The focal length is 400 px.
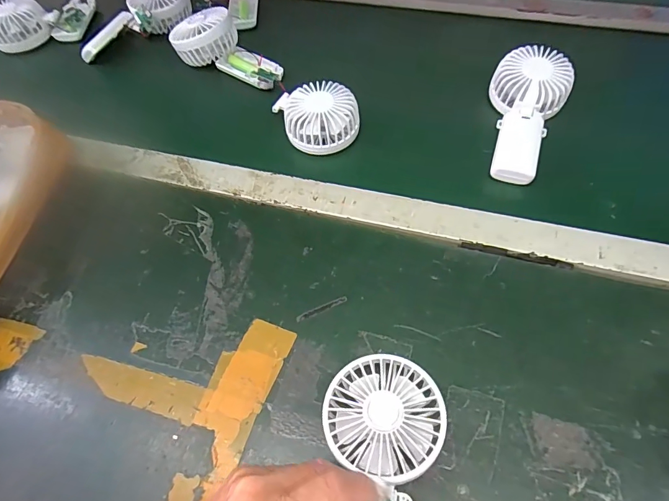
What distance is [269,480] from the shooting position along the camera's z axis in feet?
0.730

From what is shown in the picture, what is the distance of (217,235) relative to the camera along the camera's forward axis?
0.427 m

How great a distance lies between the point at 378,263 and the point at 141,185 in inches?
11.24

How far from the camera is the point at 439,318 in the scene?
1.215 feet

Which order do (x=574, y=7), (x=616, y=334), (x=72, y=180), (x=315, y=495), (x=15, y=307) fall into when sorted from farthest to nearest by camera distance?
(x=574, y=7), (x=72, y=180), (x=15, y=307), (x=616, y=334), (x=315, y=495)

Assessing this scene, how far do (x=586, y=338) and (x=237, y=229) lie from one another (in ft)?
1.146

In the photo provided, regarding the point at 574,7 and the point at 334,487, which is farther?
the point at 574,7

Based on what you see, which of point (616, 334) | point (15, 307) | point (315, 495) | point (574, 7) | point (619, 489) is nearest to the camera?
point (315, 495)

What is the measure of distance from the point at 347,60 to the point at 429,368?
0.536 meters

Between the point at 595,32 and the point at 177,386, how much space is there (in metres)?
0.698

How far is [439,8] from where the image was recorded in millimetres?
628

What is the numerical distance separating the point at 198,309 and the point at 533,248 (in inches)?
13.05

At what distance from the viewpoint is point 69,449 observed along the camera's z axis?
1.075 feet

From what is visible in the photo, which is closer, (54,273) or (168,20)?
(54,273)

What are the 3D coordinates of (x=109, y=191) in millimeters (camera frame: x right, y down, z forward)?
(-254, -67, 450)

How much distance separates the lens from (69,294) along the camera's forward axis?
0.398 m

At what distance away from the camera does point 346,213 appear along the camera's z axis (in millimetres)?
425

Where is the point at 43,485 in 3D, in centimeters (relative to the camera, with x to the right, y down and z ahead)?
(-23.0, 18.6, 31.5)

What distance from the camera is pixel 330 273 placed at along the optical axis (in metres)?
0.397

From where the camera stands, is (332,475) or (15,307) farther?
(15,307)

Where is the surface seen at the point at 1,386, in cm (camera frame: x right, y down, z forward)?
(-29.8, 12.2, 35.7)

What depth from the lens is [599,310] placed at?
361mm

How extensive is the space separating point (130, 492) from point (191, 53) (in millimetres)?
511
